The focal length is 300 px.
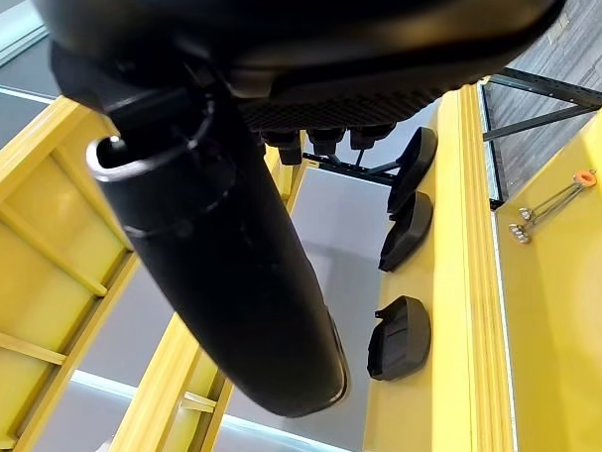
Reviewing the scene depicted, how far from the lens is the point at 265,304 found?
69 millimetres

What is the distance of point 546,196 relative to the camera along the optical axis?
0.884 metres

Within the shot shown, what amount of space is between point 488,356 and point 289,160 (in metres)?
0.421

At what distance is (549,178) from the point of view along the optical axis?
89.4cm

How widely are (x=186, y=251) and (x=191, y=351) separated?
0.382 m

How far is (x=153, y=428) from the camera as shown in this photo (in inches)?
13.06

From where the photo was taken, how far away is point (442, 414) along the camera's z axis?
0.420m

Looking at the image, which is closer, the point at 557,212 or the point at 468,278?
the point at 468,278

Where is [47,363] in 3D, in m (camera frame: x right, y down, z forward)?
(-0.418, 0.226, 0.473)

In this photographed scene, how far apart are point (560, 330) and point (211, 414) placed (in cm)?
78.7

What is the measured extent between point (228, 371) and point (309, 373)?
23 mm

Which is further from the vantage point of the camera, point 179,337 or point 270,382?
point 179,337

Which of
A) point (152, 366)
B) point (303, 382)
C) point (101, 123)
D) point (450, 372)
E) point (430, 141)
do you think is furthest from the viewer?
point (430, 141)

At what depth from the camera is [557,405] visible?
649 mm

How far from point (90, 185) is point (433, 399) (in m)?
0.660

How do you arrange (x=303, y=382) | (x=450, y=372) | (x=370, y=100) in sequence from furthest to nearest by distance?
(x=450, y=372) → (x=303, y=382) → (x=370, y=100)

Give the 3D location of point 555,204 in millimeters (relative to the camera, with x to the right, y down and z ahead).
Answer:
(693, -58, 833)

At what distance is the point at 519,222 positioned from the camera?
3.178 feet

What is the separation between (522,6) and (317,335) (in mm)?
77

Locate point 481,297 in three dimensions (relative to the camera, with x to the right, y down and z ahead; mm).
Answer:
(268, 107, 450)

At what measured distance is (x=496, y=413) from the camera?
365 millimetres

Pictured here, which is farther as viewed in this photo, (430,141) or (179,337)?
(430,141)

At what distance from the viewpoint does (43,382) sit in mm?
468
